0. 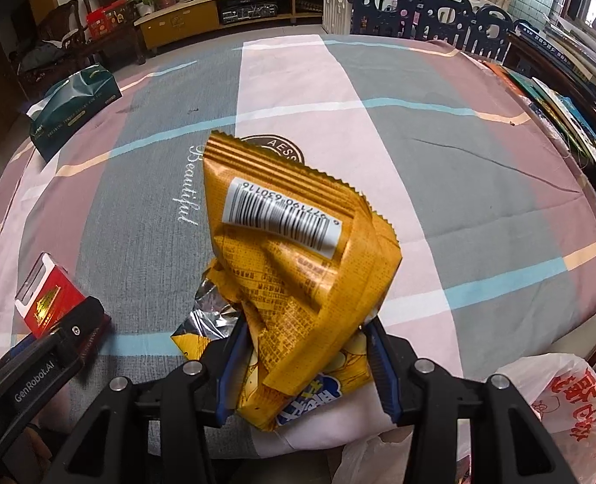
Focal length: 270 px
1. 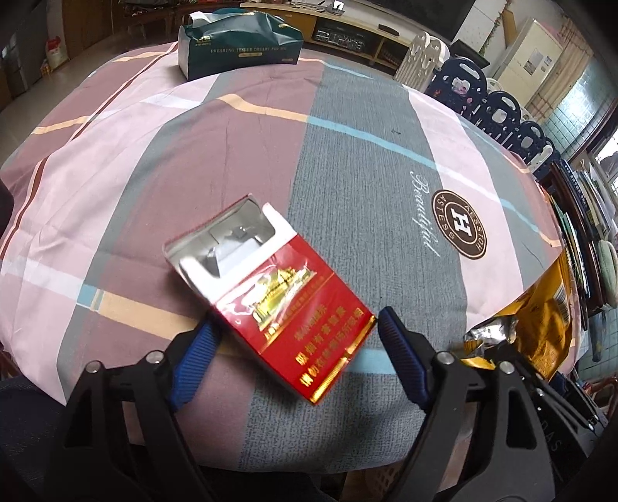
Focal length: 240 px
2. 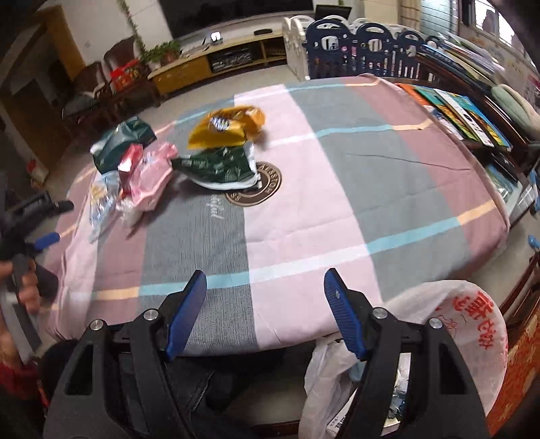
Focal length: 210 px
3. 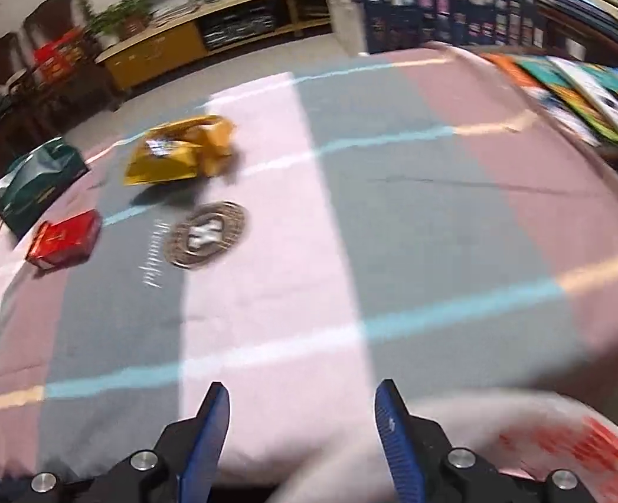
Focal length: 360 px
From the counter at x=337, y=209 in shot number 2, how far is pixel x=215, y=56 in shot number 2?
227.1 cm
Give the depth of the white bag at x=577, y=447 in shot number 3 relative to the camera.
15.5 cm
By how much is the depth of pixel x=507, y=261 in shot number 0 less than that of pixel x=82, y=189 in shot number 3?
28.6 cm
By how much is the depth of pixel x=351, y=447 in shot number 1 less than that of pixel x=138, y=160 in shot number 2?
17.8 cm
